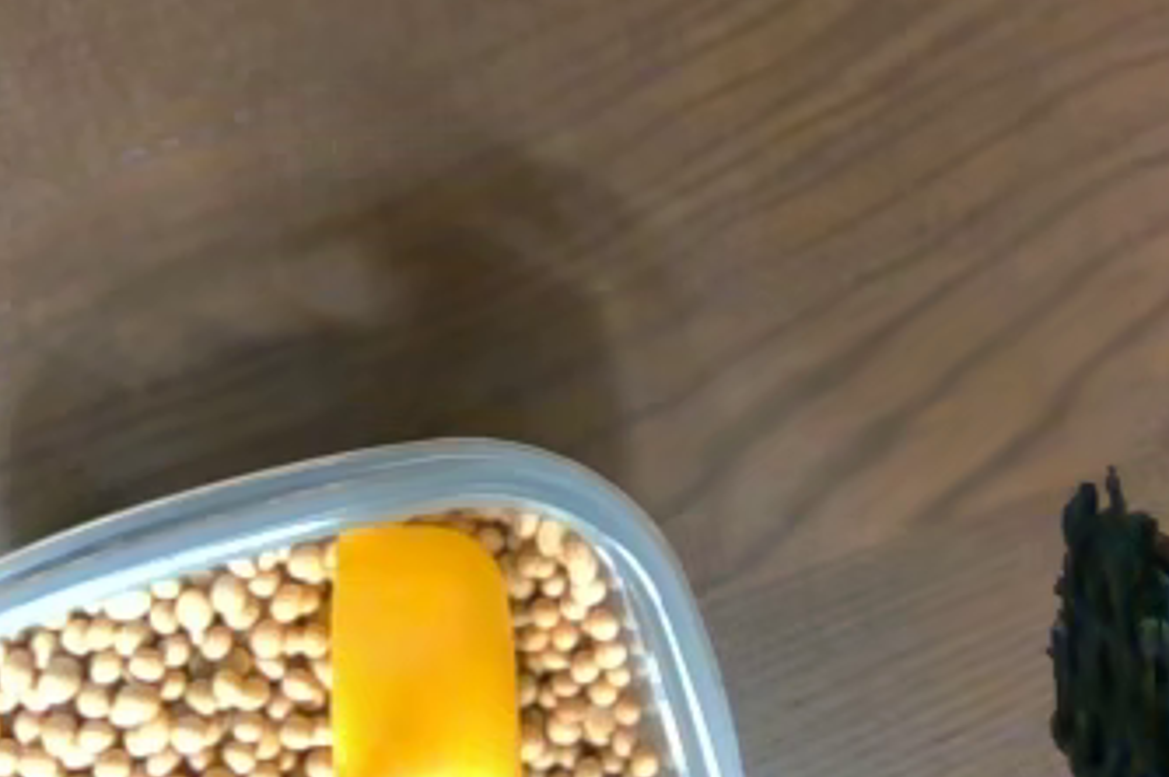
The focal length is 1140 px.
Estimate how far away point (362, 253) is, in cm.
27.2
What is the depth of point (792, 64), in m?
0.28
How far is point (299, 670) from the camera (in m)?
0.22
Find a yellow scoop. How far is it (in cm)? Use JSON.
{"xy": [425, 621], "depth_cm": 19.5}
